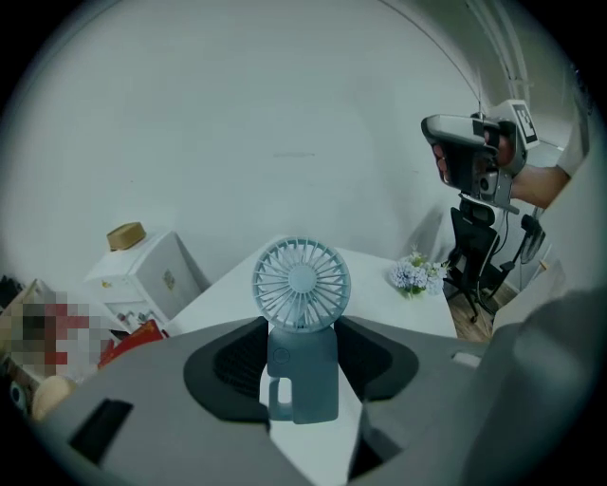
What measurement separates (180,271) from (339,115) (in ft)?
3.057

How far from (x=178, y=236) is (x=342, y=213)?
0.783m

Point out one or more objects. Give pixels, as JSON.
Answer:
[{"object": "black office chair", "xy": [471, 257]}, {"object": "small pale-blue fan", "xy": [301, 286]}]

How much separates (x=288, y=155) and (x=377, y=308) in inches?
22.79

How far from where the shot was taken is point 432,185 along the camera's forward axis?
52.8 centimetres

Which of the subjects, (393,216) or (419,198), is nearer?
(419,198)

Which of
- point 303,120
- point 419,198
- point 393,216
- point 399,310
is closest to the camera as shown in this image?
point 399,310

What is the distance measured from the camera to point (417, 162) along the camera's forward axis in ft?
1.642

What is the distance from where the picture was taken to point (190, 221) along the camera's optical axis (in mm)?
503

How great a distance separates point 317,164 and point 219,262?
0.633 meters

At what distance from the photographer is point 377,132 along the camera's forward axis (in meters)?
0.493

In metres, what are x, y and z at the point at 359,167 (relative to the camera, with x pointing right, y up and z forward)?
(0.263, 0.359, 0.599)

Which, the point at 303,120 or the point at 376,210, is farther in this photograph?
the point at 376,210

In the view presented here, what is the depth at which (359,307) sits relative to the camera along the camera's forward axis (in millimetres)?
295

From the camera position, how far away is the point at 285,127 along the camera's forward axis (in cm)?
44.3

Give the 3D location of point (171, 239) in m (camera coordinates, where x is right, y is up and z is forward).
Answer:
(-0.544, 0.019, 0.465)

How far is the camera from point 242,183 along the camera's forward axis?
0.505 meters

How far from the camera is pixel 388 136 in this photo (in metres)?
0.485
